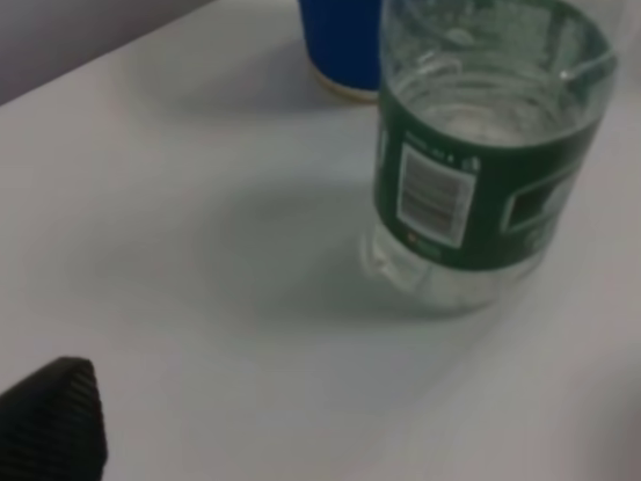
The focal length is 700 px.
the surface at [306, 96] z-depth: 30.6 cm
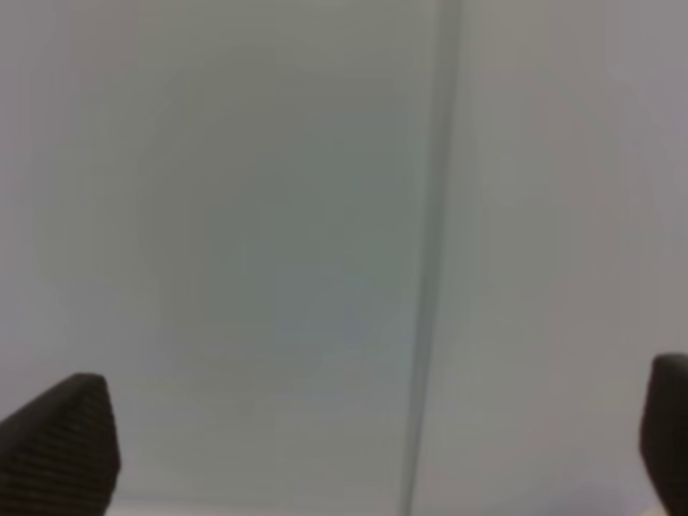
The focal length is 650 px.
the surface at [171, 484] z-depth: 55.7 cm
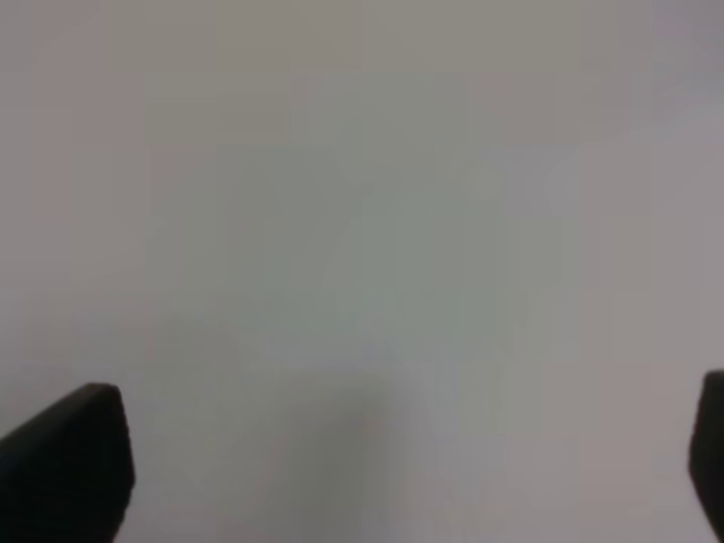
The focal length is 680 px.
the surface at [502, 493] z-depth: 16.4 cm
